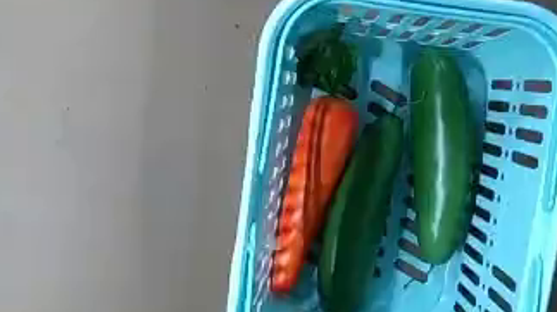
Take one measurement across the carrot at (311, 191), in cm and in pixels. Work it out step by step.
Real size ≈ 16.4 cm
Opposite edges: (287, 291), (335, 99)
Apparent size = sqrt((335 - 287)^2 + (291 - 99)^2) = 198 px
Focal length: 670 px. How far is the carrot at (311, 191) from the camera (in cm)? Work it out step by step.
Distance from the camera = focal length * real size / apparent size = 670 * 16.4 / 198 = 55.5 cm
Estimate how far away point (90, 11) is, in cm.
53.8
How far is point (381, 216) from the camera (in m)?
0.533
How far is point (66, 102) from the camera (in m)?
0.549
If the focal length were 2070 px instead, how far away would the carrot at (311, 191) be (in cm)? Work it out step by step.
Distance from the camera = focal length * real size / apparent size = 2070 * 16.4 / 198 = 171.5 cm
